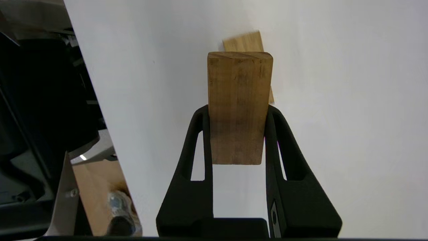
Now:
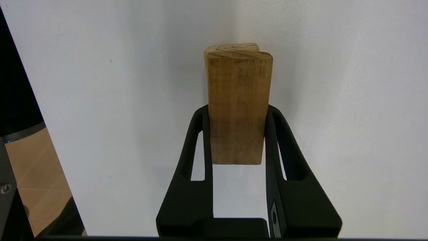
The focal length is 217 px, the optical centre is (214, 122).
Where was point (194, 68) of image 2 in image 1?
hidden
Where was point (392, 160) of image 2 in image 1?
[395, 117]
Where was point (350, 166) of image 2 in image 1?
[362, 129]
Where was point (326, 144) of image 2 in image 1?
[336, 112]
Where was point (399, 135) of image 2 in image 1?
[395, 94]
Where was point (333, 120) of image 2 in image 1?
[336, 91]
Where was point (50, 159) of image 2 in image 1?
hidden
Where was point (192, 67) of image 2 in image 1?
hidden
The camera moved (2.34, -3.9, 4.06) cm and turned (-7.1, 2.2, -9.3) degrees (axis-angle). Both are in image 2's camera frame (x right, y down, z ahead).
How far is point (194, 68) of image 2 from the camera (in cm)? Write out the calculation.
In image 1: hidden, so can't triangulate
Depth by eye ≈ 17.2 cm
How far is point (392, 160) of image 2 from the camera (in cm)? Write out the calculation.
In image 1: (395, 117)
Lens distortion: small
With the camera's turn undone = (395, 117) rotated by (7.1, -2.2, 9.3) degrees = (382, 119)
Disparity in y = 119 - 160 = -41 px
Pixels from centre = 119 - 122 = -3 px
Depth = (focal length × move down - pixels from centre × move ahead) / disparity = (217 × (-3.9) - (-3) × 4.06) / (-41) = (-846.3 - (-12.18)) / (-41) = -834.12 / (-41) = 20.3 cm
